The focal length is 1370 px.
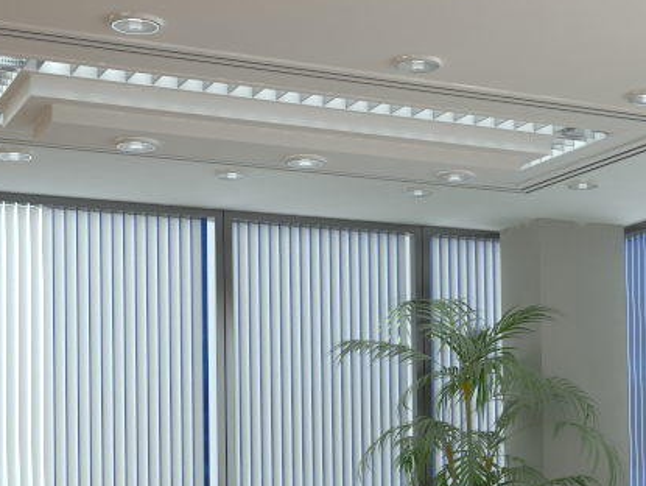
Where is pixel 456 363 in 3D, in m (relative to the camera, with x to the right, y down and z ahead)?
(1.07, 0.96, 10.92)

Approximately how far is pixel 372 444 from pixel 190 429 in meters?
1.34

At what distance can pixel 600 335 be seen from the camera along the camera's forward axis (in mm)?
10587

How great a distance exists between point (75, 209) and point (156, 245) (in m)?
0.61

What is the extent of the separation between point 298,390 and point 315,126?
338 centimetres

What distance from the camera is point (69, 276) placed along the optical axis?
9.83 metres

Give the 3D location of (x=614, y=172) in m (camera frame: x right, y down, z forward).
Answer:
(1.89, -0.47, 8.93)

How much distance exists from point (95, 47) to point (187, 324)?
3936mm

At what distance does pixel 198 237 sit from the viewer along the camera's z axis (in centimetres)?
1025

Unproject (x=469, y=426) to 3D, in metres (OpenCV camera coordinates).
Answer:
(1.05, 1.31, 9.83)

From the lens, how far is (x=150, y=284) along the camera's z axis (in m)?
10.0

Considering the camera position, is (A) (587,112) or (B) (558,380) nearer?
(A) (587,112)

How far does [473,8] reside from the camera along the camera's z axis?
5.87 metres

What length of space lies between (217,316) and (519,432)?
8.25ft

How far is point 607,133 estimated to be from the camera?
313 inches

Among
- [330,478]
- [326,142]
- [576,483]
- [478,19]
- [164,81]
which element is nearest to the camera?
[478,19]

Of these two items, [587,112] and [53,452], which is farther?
[53,452]

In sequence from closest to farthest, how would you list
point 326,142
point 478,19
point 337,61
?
point 478,19
point 337,61
point 326,142

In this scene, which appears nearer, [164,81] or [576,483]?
[164,81]

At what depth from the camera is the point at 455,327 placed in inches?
431

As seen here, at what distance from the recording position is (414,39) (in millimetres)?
6290

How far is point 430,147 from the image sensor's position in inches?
309

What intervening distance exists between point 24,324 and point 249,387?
1.67 m
